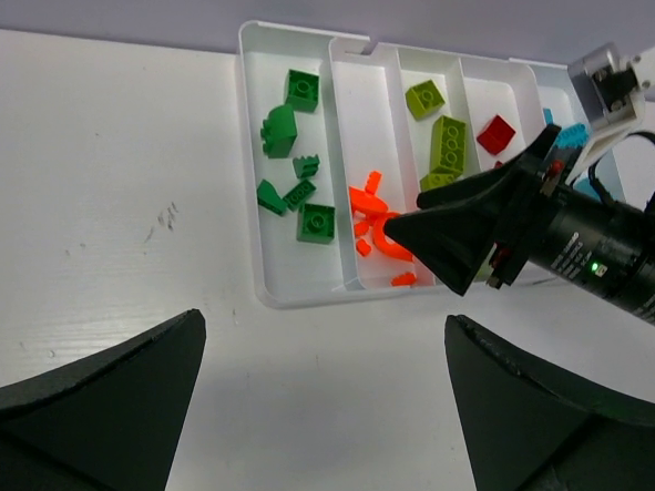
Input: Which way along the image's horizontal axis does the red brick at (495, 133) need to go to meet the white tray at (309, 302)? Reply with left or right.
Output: Left.
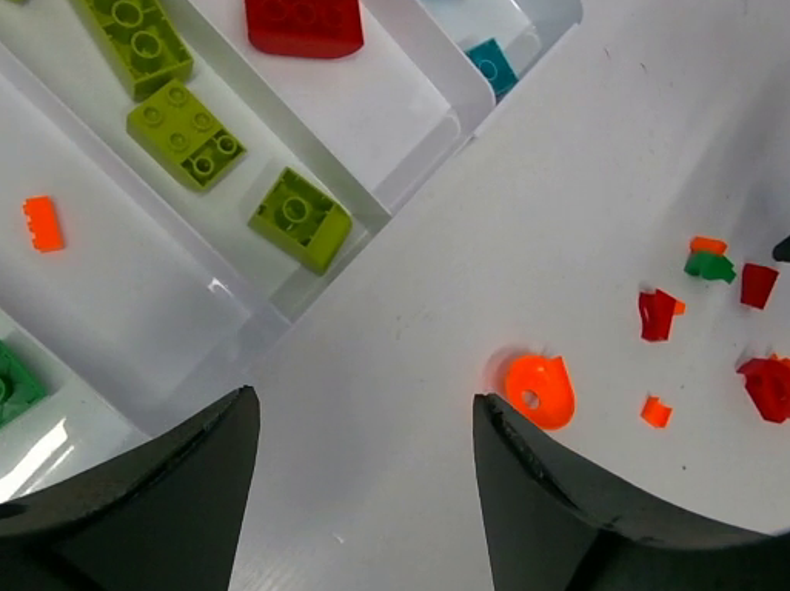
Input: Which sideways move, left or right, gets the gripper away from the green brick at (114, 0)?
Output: Right.
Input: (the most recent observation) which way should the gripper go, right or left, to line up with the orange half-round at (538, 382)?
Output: Right.
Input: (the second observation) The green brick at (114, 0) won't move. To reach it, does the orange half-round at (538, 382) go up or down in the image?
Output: Up.
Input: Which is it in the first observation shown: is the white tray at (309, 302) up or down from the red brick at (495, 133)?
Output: Down.
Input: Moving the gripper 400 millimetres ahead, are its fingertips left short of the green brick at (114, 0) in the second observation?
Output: No.
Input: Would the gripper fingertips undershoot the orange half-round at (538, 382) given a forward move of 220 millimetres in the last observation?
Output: No.
